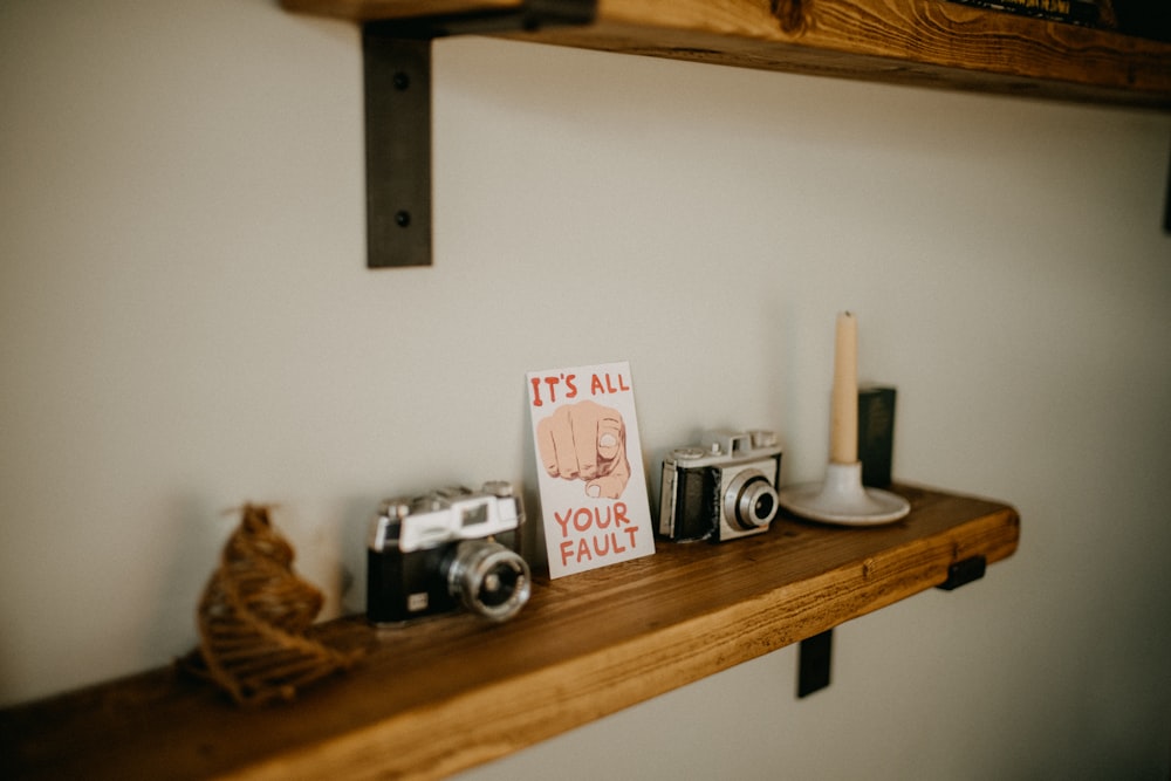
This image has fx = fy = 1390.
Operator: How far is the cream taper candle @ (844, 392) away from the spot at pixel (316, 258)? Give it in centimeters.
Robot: 44.6 centimeters
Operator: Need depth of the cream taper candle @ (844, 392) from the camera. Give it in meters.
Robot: 1.100 meters
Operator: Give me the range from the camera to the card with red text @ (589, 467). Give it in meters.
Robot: 0.990 meters
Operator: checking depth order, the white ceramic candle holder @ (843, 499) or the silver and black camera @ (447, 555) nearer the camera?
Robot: the silver and black camera
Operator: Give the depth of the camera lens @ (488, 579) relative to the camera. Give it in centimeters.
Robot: 86.8 centimeters
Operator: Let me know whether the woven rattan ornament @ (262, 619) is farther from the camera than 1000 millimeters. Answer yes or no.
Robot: no
